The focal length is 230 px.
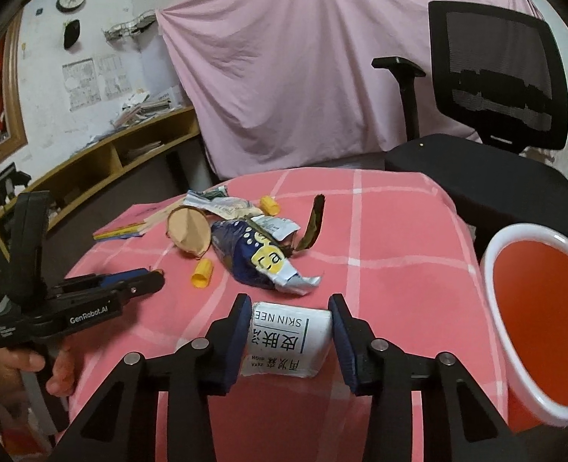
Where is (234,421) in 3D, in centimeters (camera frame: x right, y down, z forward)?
(-2.6, 9.7, 8.9)

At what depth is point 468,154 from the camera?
38.1 centimetres

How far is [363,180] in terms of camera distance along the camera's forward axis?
0.264 meters

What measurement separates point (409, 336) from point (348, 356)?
0.211 ft

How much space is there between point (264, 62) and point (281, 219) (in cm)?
93.3

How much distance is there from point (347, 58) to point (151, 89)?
105.4 centimetres

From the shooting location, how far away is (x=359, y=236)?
0.638ft

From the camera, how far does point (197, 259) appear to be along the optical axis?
22.0 centimetres

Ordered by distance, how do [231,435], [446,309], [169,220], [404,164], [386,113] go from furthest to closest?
[386,113], [404,164], [169,220], [446,309], [231,435]

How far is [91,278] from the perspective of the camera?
0.555 ft

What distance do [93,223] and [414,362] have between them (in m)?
1.202

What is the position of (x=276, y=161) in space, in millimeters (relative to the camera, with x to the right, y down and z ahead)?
(-34, -330, 1074)

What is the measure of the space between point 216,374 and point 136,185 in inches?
50.92

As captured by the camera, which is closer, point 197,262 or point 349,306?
point 349,306

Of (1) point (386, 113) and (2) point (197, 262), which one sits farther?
(1) point (386, 113)

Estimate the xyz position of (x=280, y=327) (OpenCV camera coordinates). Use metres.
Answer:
(-0.002, 0.044, 0.102)

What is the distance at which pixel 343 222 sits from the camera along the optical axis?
0.701ft

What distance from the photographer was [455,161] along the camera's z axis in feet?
1.182

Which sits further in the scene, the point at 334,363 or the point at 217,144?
the point at 217,144

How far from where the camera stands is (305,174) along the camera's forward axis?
0.323 m

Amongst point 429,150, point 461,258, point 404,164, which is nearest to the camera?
point 461,258

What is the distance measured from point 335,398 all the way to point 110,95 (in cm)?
141.2

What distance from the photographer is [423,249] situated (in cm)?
16.3
